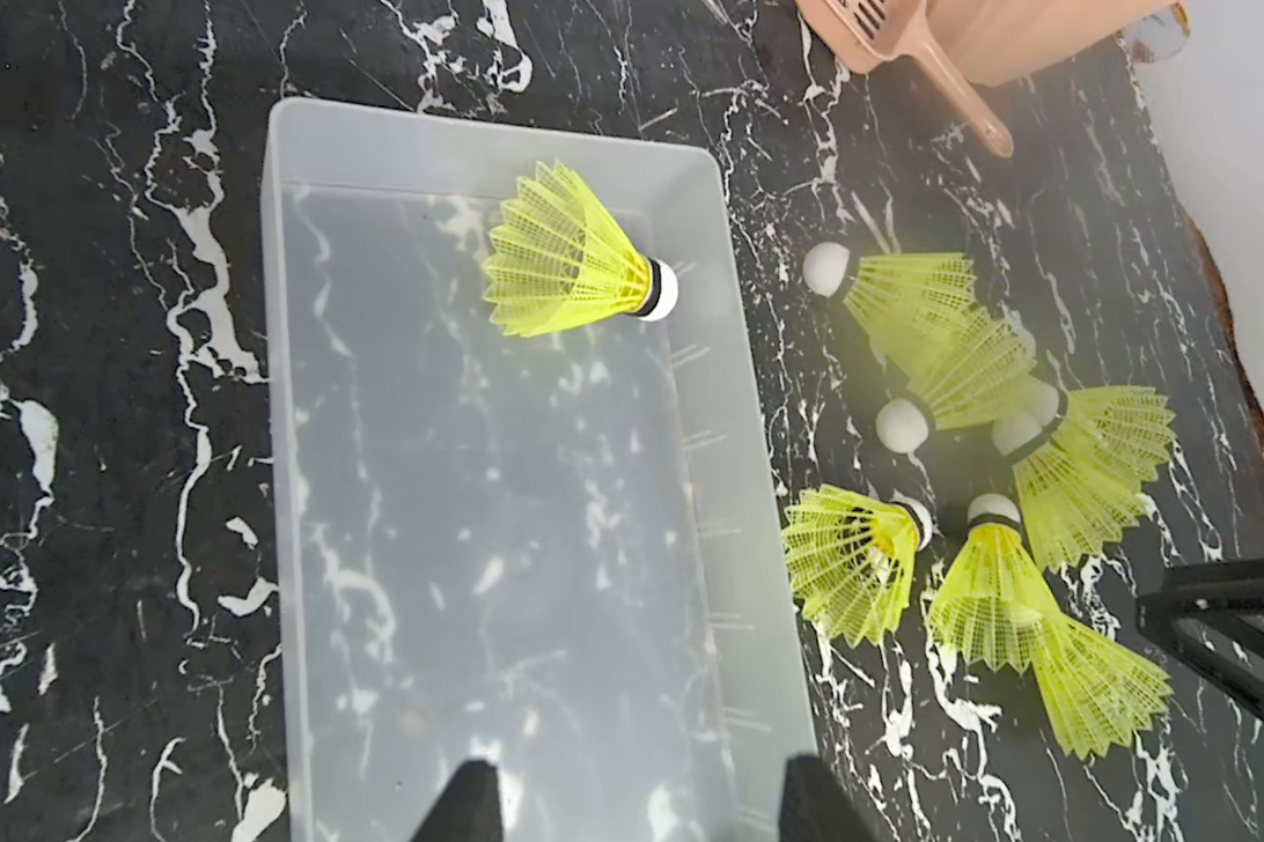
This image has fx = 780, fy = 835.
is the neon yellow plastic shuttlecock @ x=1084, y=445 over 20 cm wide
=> no
